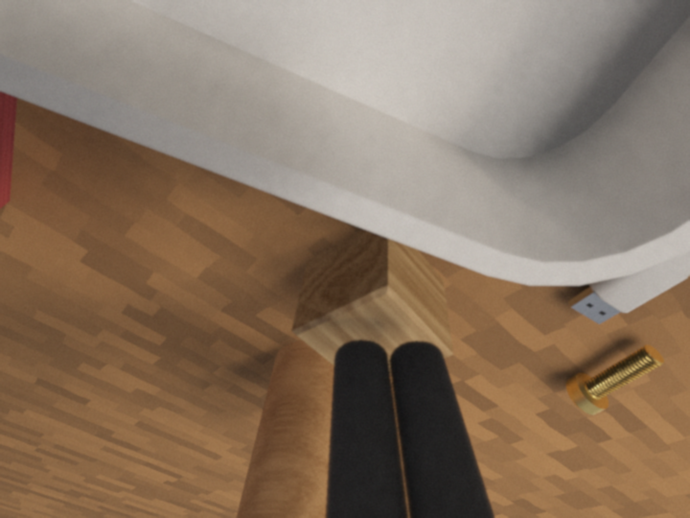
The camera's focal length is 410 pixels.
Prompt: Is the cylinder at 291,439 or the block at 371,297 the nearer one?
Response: The block.

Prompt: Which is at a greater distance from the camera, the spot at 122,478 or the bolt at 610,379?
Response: The spot at 122,478.

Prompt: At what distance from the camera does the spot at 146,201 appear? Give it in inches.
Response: About 5.1 inches.

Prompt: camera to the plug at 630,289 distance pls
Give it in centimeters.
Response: About 12.5 centimeters.

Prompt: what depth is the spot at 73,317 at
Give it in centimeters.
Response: About 17.2 centimeters.

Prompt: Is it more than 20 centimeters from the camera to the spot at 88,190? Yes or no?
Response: No.

